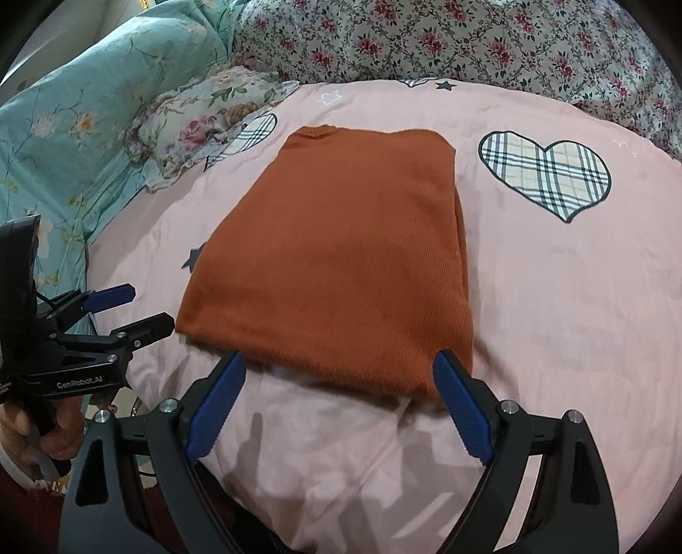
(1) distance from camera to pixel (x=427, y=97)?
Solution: 37.5 centimeters
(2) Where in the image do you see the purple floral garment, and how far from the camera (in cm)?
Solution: I can't answer that: there isn't a purple floral garment in the photo.
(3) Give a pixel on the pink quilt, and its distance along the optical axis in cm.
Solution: (x=554, y=320), 14.7 centimeters
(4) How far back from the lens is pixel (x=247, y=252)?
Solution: 20.9 centimeters
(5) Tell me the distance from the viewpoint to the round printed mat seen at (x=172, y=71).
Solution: I'd need a view that shows the round printed mat, and this one doesn't.
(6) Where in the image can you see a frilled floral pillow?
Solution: (x=204, y=124)
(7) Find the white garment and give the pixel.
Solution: I can't find the white garment in this picture.
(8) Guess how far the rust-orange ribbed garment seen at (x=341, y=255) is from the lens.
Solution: 18.8 centimeters
